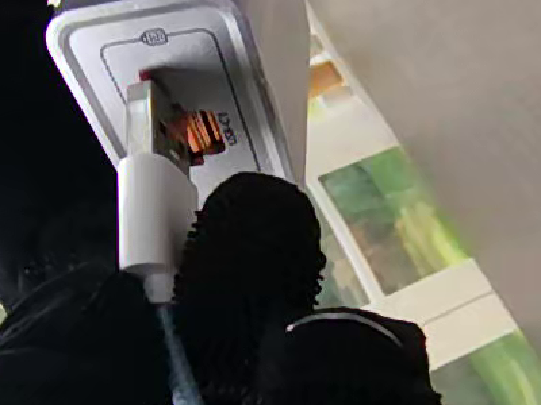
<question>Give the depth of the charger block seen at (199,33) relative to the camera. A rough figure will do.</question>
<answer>approx. 10 centimeters</answer>
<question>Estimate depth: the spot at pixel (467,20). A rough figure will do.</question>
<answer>approx. 40 centimeters</answer>
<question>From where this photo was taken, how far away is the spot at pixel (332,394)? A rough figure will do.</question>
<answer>approx. 8 centimeters</answer>
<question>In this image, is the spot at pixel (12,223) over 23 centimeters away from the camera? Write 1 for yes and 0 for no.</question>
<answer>0</answer>
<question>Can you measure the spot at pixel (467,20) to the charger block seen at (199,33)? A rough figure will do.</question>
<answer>approx. 33 centimeters</answer>
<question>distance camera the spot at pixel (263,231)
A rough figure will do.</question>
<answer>approx. 10 centimeters</answer>
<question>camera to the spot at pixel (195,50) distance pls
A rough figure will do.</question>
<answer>approx. 11 centimeters</answer>
